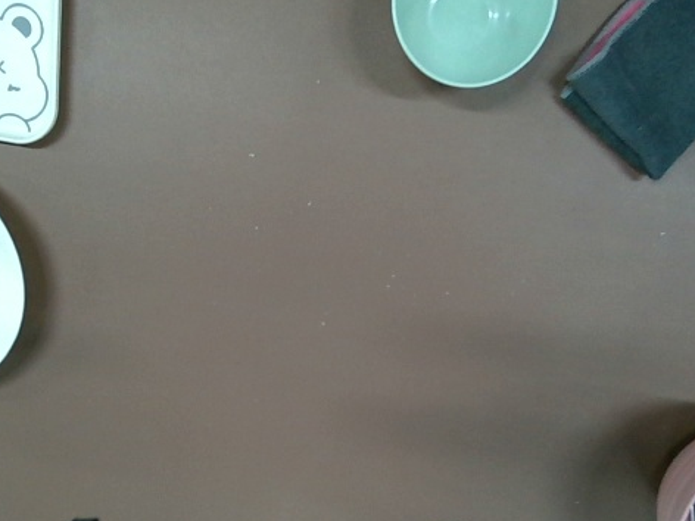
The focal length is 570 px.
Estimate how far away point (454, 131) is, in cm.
48.6
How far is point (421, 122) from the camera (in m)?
0.485
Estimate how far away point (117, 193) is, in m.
0.510
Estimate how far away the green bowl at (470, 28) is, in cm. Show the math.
Physical span ≈ 11.3 cm
Edges: (396, 30), (549, 30)
Span in the image = 549 - 396 = 153 px
Depth = focal length · physical span / span in the image = 570 · 11.3 / 153 = 42.1 cm
